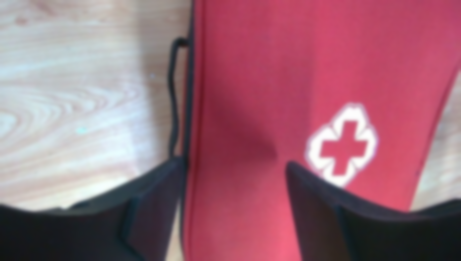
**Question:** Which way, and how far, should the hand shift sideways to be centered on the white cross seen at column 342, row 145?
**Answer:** right 77mm

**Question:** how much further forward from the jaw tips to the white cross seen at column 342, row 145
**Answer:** 19mm

